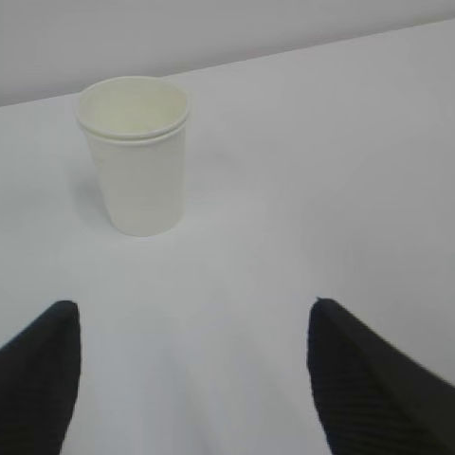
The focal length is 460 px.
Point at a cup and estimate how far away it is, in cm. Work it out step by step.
Location: (132, 118)
Endpoints: (132, 77), (132, 234)
Size in pixels = 234 − 77 = 157 px
True size ≈ 10.5 cm
Distance = focal length × true size / size in pixels = 460 × 10.5 / 157 = 30.8 cm
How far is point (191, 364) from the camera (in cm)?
24.5
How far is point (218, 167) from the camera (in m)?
0.381
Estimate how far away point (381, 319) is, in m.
0.263
